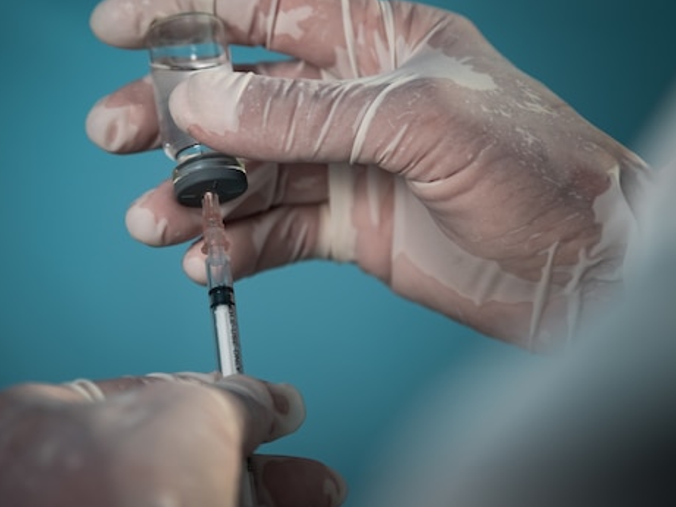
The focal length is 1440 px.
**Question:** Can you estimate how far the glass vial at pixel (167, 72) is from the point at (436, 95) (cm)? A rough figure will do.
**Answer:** 8 cm

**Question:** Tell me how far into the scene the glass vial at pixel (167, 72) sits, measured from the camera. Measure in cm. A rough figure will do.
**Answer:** 41 cm

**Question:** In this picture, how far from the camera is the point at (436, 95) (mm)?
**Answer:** 371 mm

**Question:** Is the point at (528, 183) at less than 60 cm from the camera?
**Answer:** yes

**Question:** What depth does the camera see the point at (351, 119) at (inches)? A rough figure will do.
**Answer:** 15 in

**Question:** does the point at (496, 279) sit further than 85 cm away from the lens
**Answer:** no

